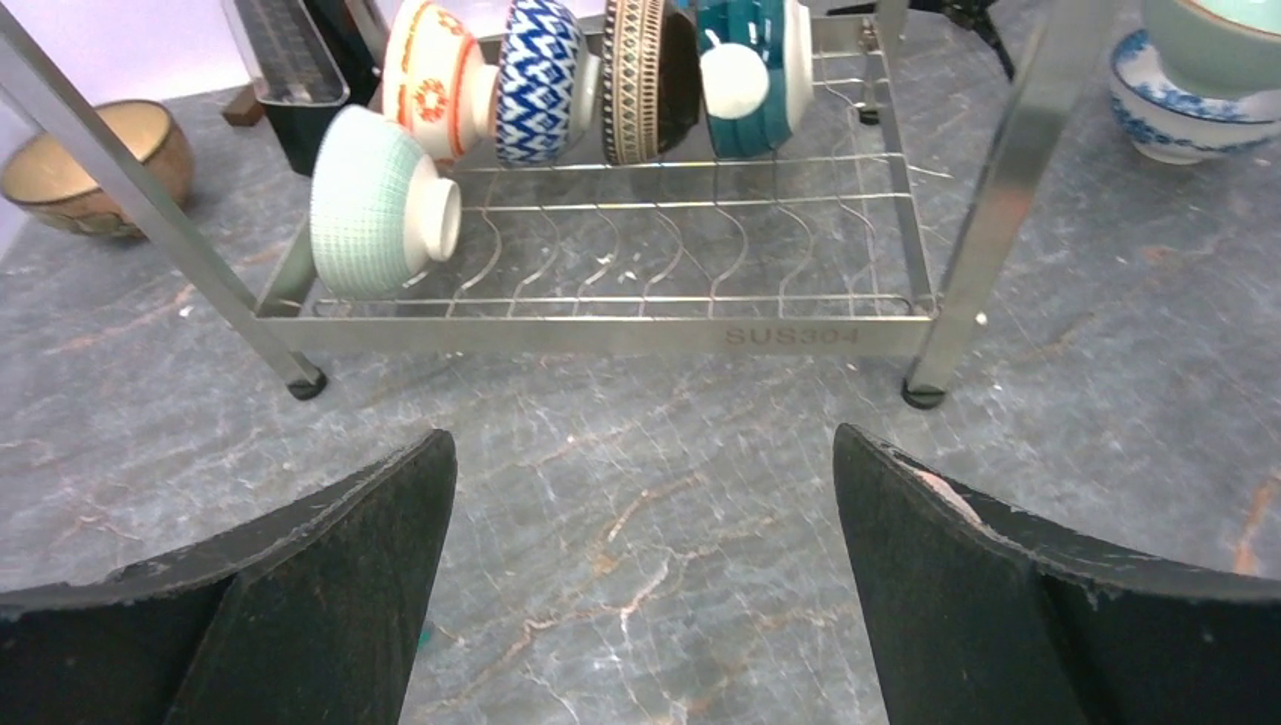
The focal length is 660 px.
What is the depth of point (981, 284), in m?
0.29
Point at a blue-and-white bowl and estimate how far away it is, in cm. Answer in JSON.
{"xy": [1185, 129], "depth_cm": 40.2}
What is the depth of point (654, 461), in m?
0.36
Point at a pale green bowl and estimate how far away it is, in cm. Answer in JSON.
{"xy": [384, 207], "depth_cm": 34.7}
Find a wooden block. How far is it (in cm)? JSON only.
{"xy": [242, 112], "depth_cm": 61.0}
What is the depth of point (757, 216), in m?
0.47
